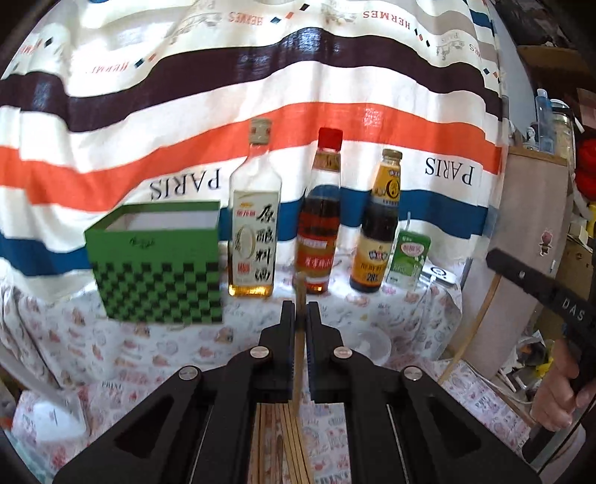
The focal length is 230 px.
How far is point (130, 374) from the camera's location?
0.283 metres

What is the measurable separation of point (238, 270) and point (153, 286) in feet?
0.403

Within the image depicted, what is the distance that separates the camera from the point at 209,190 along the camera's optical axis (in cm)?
34.1

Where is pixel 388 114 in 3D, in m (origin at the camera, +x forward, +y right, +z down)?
(0.292, 0.143, -0.209)

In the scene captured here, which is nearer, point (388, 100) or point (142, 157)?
point (142, 157)

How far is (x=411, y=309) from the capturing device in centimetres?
41.7

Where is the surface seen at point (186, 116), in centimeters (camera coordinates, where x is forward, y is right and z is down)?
(24.0, -14.5, -17.5)

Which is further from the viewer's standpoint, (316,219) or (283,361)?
(316,219)

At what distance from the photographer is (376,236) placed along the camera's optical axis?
1.137 ft

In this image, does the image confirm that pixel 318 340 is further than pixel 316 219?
No

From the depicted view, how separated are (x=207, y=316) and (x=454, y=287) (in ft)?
1.669

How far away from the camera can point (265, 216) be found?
29.3cm

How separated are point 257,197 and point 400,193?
0.856 feet

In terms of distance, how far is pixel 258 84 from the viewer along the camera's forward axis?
284 millimetres

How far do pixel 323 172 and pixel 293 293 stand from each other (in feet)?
0.629

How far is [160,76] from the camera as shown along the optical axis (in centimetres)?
17.8

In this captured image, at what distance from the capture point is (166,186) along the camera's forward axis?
1.047 ft
